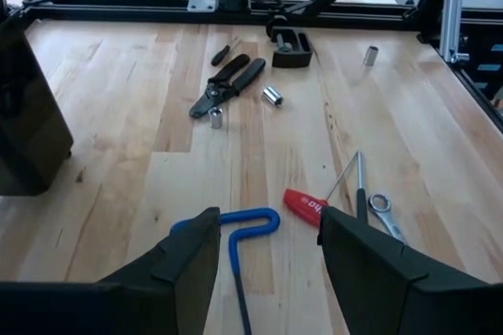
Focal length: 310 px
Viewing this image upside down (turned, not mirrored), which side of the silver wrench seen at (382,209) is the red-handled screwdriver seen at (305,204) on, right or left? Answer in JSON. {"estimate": "right"}
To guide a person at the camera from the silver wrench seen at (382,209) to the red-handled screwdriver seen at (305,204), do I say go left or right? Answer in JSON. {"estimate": "left"}
